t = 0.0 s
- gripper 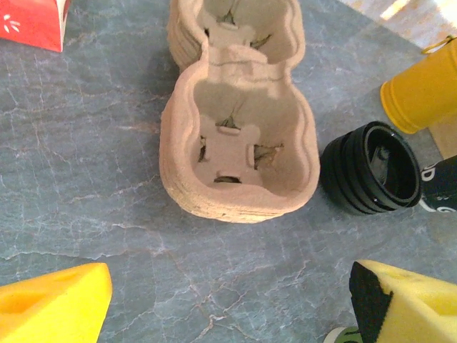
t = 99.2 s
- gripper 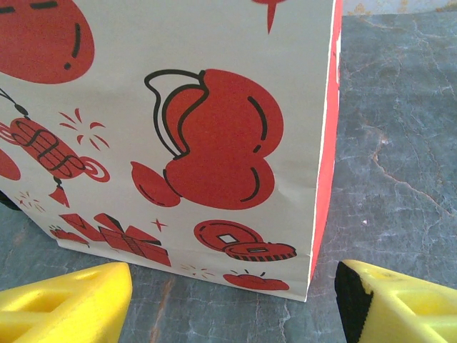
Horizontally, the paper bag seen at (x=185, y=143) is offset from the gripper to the left.
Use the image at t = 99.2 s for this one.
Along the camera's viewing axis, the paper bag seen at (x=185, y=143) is 100 millimetres out.
